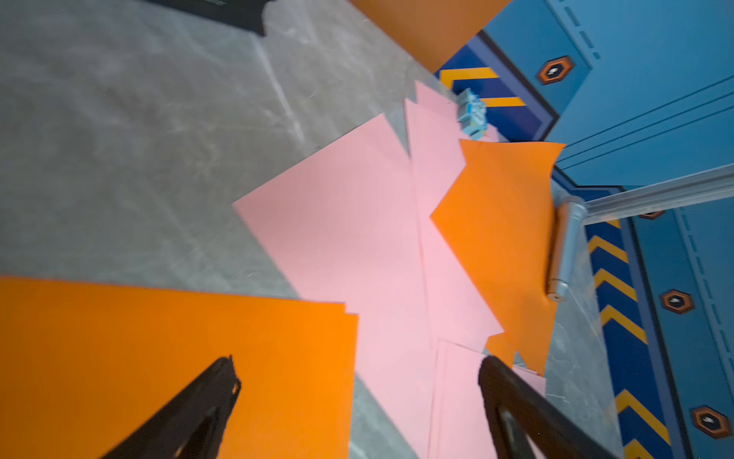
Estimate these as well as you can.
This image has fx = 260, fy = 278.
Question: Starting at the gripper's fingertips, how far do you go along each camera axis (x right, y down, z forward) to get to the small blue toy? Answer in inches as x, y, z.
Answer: (7.1, -8.8, 12.3)

